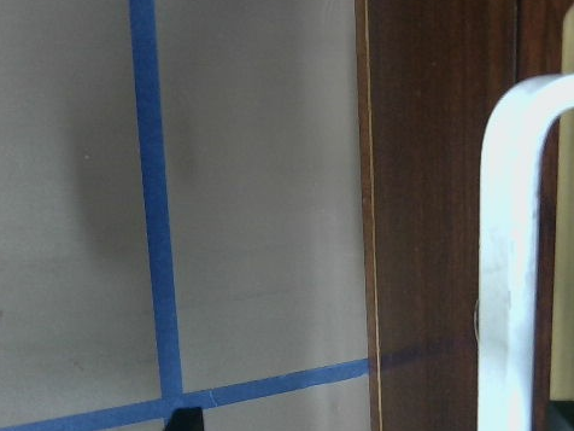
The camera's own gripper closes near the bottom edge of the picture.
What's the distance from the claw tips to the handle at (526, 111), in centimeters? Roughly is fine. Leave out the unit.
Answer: 9
